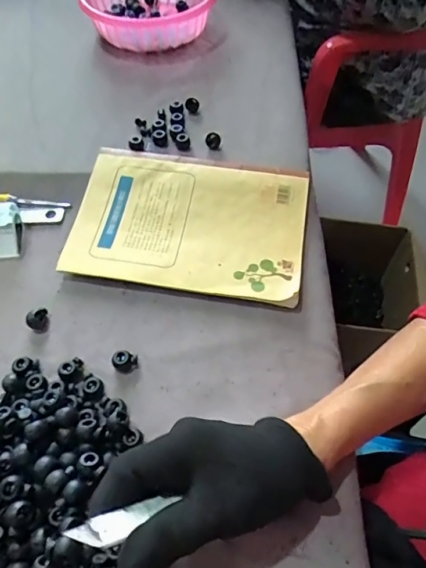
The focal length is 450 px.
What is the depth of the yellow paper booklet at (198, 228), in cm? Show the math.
Endpoints: (79, 206), (304, 242)
Actual size ≈ 20.7 cm
Size in pixels = √((304 - 79)² + (242 - 206)²) = 228 px
Depth = focal length × actual size / size in pixels = 450 × 20.7 / 228 = 40.9 cm
